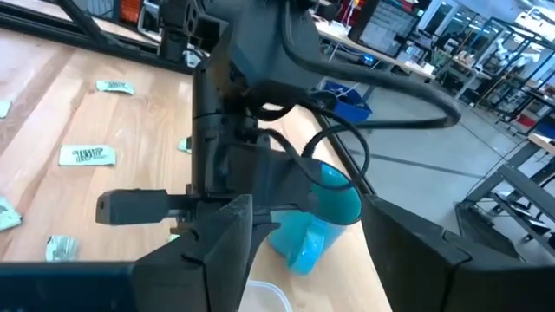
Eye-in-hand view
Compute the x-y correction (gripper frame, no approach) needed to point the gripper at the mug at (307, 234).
It's 21 mm to the right and 132 mm down in the gripper's frame.
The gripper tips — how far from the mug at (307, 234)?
I'd put it at 211 mm.
